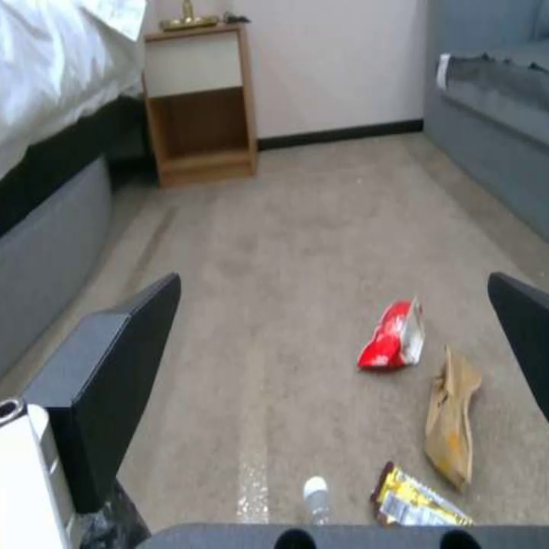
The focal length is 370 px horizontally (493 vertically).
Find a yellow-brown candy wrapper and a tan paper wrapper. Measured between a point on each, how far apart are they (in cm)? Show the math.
Yellow-brown candy wrapper: at (412, 500), depth ~ 48.7 cm
Tan paper wrapper: at (451, 417), depth ~ 52.8 cm
Gap in the image plane ~ 9.7 cm
Depth gap = 52.8 - 48.7 = 4.1 cm
Total distance = sqrt(gap in the image plane**2 + depth gap**2) = sqrt(9.7**2 + 4.1**2) = 10.5 cm
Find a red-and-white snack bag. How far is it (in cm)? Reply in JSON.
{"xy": [391, 336], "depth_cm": 68.0}
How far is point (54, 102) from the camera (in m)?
0.85
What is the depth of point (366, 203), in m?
1.27
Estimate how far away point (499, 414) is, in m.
0.59
